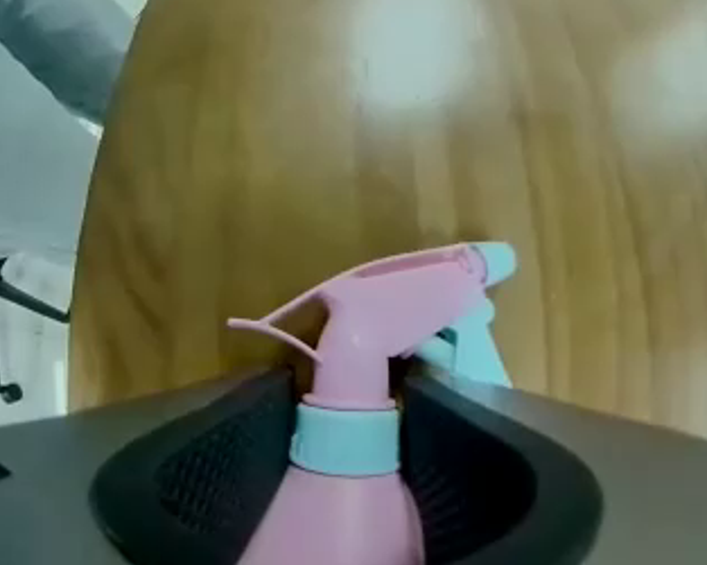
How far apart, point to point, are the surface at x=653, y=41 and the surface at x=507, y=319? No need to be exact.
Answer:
8 inches
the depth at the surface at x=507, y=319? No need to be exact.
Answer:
5 inches
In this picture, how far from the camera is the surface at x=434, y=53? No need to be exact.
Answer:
5 inches
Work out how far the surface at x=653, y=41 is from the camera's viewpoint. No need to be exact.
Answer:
5 inches
